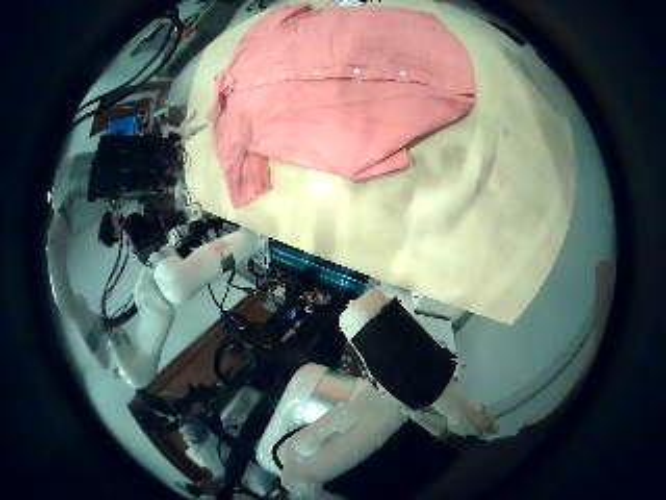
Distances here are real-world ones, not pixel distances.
What is the distance between pixel (x=302, y=171) and pixel (x=188, y=282), measured point to point? Answer: 13.6 in
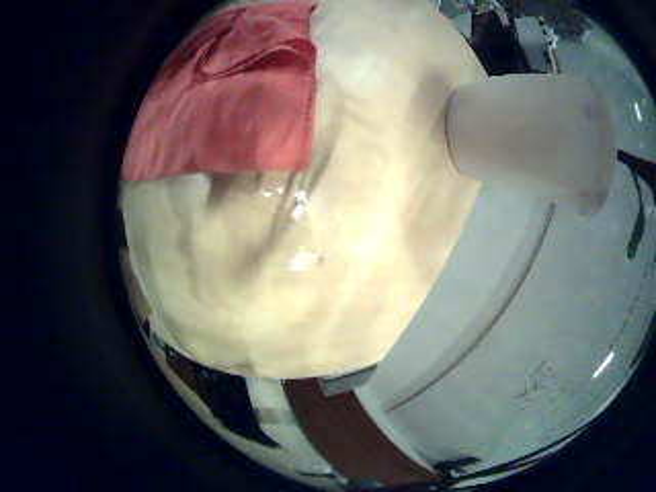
What is the distance between pixel (x=365, y=97) and pixel (x=275, y=214), measured point to point? Answer: 5.5 in
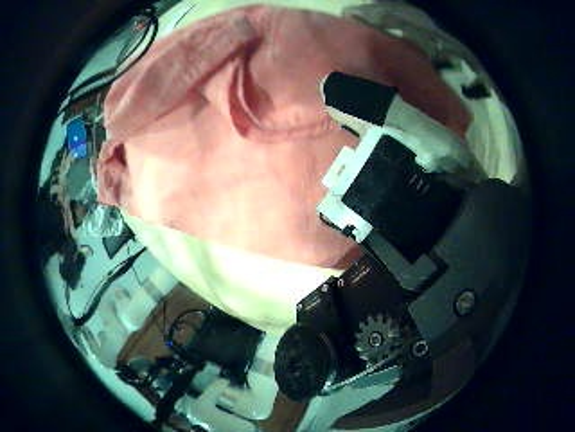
What is the distance between pixel (x=200, y=216) and pixel (x=268, y=189), measured point to point? Answer: 3.6 in
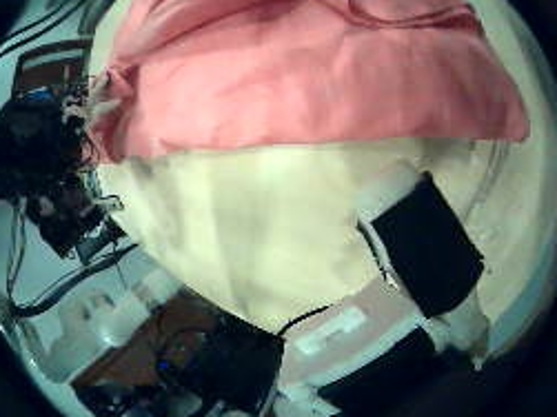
What is the distance between pixel (x=216, y=209) and pixel (x=205, y=300), measured point to point? Answer: 18.7 in
